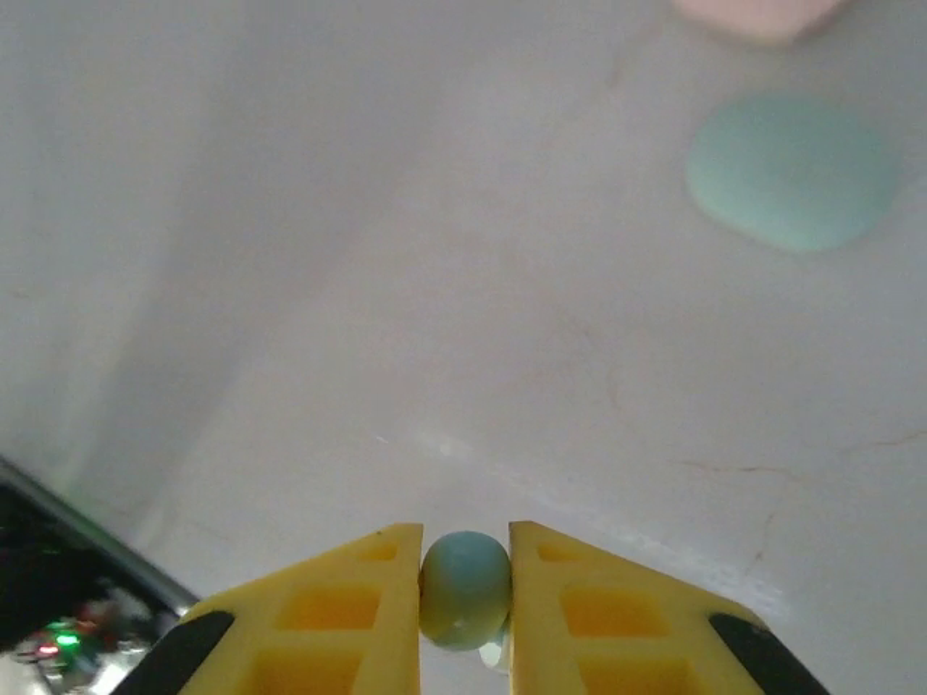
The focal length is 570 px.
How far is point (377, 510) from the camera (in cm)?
29.5
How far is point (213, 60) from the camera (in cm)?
29.6
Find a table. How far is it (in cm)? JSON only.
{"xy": [291, 217], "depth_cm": 28.9}
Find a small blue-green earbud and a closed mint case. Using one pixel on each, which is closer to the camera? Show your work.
Small blue-green earbud: pixel (465, 594), depth ≈ 7.9 cm
Closed mint case: pixel (790, 171), depth ≈ 19.4 cm
Compare the depths: 7.9 < 19.4
Closer: small blue-green earbud
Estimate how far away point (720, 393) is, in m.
0.214
